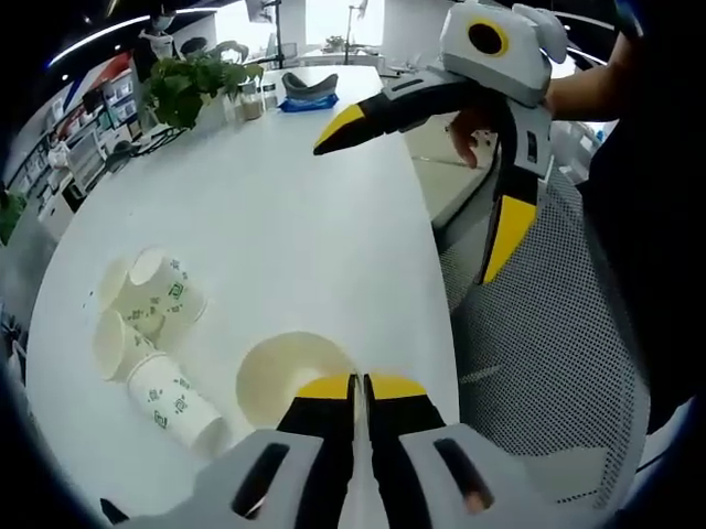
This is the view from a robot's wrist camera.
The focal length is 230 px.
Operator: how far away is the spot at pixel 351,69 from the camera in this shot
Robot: Roughly 111.6cm from the viewpoint.
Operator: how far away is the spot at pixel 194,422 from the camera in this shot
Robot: Roughly 12.0cm from the viewpoint.
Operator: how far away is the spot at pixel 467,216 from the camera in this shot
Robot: Roughly 27.4cm from the viewpoint.
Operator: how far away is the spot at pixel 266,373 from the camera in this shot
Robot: Roughly 11.8cm from the viewpoint.
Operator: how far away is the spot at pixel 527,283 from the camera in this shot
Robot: Roughly 20.4cm from the viewpoint.
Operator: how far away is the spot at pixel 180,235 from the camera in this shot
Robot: Roughly 28.8cm from the viewpoint.
